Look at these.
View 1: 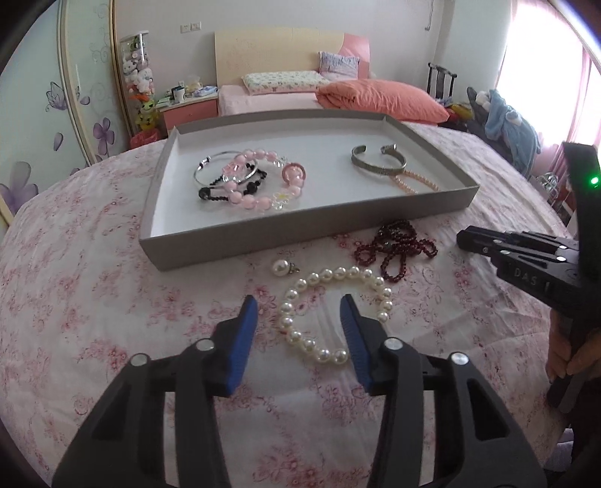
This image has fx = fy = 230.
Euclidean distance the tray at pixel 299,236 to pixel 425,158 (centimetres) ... 23.4
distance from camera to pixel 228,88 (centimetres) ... 151.6
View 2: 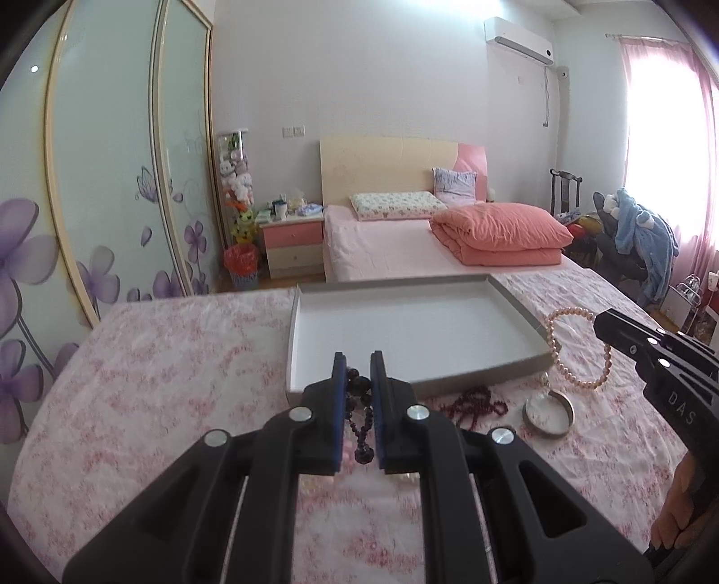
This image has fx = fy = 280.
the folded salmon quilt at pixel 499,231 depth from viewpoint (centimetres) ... 117.1
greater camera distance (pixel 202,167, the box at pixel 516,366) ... pixel 202,167
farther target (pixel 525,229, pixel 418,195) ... pixel 418,195
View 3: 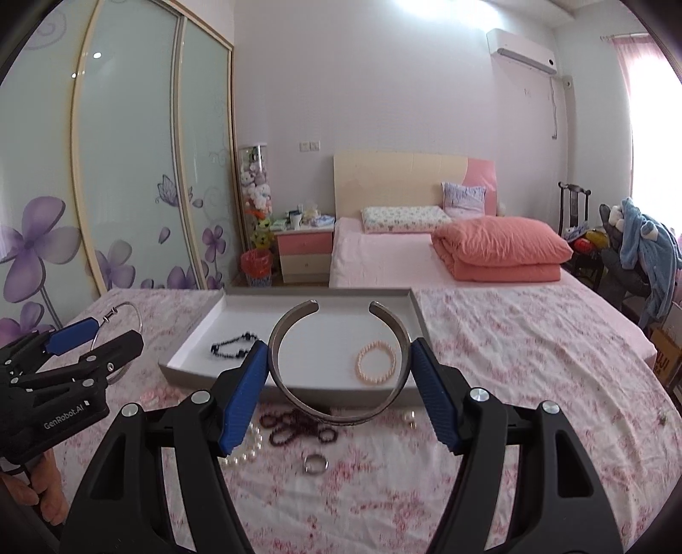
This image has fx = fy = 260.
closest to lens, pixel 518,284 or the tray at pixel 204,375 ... tray at pixel 204,375
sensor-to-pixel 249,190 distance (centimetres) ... 202.8
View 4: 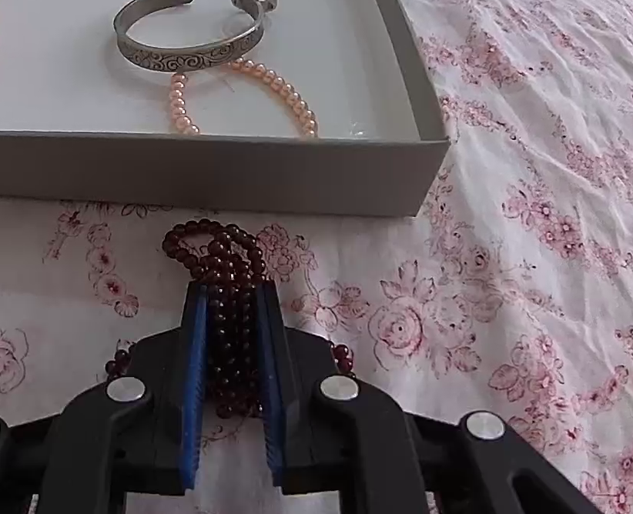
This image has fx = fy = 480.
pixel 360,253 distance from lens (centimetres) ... 14.8
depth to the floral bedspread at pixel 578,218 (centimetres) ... 16.9
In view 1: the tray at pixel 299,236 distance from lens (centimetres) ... 16.7
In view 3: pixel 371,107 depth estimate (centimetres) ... 191.7
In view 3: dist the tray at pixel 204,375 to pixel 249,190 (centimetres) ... 206.2
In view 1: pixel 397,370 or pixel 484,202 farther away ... pixel 484,202
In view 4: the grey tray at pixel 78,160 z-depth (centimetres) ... 11.9
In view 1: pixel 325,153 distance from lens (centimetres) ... 26.4
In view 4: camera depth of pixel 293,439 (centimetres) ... 7.3
